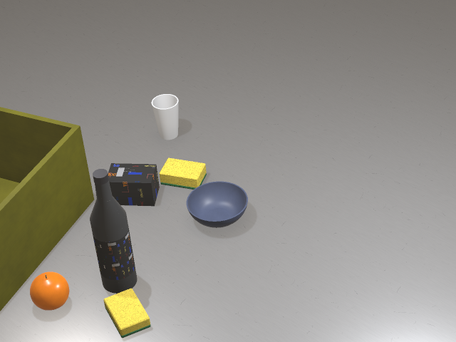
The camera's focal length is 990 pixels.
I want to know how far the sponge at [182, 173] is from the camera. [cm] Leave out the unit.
239
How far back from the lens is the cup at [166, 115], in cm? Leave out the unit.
250
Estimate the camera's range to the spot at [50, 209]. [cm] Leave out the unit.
221
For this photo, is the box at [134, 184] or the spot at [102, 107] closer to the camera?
box at [134, 184]
